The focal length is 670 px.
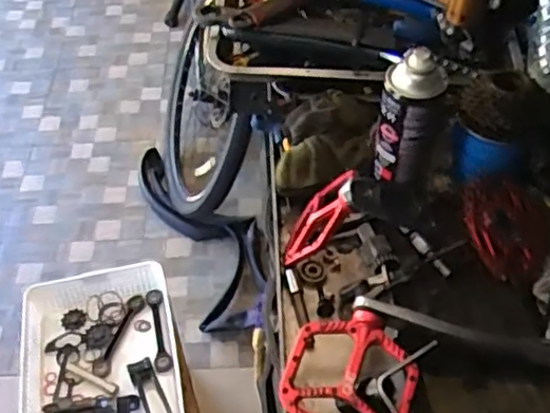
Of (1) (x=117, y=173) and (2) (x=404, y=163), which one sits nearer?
(2) (x=404, y=163)

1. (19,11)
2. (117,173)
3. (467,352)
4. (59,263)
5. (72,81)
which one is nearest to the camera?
(467,352)

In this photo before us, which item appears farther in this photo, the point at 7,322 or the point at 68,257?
the point at 68,257

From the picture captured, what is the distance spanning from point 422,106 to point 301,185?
164mm

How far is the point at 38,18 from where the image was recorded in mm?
2616

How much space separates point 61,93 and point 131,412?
4.759 ft

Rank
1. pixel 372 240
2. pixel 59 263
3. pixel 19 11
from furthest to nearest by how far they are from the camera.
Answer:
pixel 19 11
pixel 59 263
pixel 372 240

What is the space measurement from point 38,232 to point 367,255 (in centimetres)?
143.6

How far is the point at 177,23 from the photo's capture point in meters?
2.427

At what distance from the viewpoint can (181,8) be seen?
246.0 cm

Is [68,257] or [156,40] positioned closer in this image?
[68,257]

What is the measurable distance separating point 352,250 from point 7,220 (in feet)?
4.841

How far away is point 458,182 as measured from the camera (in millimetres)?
755

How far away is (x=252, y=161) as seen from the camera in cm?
193.3

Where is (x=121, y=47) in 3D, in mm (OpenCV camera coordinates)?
(-578, -602, 2497)

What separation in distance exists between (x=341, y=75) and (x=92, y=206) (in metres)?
1.314

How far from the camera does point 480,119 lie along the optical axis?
71.8 centimetres

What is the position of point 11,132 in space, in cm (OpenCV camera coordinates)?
(-87.1, -24.3, 217.6)

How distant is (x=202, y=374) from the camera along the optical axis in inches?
63.02

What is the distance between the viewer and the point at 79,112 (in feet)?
7.363

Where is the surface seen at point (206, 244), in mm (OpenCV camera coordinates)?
(-190, 105, 1862)

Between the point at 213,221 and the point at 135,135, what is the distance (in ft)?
1.622

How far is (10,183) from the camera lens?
2021 mm
